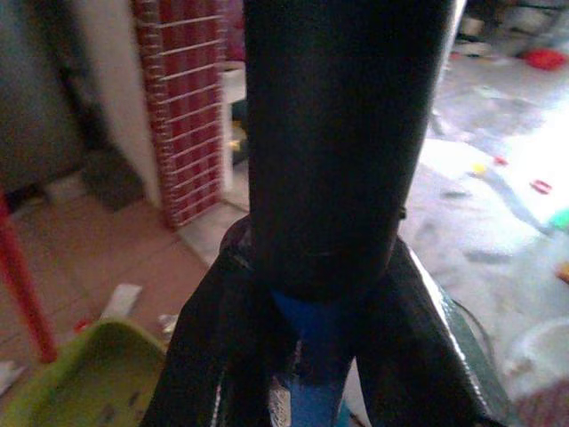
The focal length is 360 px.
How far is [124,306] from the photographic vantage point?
0.835m

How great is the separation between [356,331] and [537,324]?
1.115 meters

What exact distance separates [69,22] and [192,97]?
37.2 cm

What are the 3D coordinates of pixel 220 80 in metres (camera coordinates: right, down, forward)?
(-0.139, -0.285, 0.801)

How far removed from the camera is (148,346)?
0.638m

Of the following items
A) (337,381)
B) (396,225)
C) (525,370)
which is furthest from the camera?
(525,370)

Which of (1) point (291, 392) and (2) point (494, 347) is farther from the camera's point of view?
(2) point (494, 347)

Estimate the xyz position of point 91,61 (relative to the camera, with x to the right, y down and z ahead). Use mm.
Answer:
(-486, -373, 913)

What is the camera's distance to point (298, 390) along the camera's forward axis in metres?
0.083

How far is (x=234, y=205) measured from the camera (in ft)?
3.659

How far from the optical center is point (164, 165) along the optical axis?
33.14 inches

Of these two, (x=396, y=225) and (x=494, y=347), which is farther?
(x=494, y=347)

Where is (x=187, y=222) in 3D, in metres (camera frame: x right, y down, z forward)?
(-0.269, 0.037, 1.009)

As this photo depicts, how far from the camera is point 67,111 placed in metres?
0.924

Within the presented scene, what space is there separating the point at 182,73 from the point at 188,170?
245mm

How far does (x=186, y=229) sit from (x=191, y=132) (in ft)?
1.019

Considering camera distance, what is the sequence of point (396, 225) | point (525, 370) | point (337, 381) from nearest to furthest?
point (396, 225) < point (337, 381) < point (525, 370)

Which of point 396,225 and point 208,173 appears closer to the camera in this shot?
point 396,225

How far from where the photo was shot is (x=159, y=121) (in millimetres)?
759

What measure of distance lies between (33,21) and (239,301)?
1.024 meters

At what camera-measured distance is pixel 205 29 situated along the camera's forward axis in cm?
69.8

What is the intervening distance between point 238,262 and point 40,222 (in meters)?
1.122

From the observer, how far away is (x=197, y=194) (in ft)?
3.181
